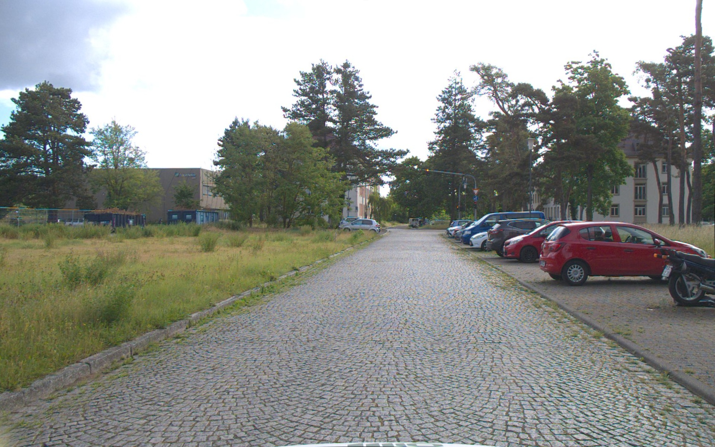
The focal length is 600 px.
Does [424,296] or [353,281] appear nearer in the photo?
[424,296]

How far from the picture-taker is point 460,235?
4184cm

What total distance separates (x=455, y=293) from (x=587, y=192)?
6062 centimetres

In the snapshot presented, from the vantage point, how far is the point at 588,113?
66.8 meters

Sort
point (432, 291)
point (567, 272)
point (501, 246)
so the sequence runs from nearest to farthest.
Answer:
point (432, 291)
point (567, 272)
point (501, 246)

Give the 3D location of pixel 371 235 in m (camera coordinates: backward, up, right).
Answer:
(-47.21, -1.15, 0.62)

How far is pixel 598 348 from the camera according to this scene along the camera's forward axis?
24.4ft

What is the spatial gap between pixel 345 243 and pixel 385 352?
90.1ft

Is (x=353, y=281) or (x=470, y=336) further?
(x=353, y=281)

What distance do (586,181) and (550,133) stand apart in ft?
48.2

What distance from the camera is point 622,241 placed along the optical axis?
47.3ft

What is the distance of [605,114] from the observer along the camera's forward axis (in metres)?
66.8

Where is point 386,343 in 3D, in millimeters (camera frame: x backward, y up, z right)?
(-7393, -1450, 287)

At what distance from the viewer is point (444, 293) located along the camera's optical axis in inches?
474

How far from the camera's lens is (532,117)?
55.7 meters

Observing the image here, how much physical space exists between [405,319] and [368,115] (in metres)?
68.9

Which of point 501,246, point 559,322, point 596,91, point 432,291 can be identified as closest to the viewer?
point 559,322

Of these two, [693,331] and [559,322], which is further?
[559,322]

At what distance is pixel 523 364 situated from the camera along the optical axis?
6181 mm

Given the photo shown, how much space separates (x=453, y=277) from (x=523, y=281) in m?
1.80

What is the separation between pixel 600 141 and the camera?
67.7m

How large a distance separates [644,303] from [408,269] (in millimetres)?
7546

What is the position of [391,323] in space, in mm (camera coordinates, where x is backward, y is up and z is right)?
(-8630, -1417, 409)
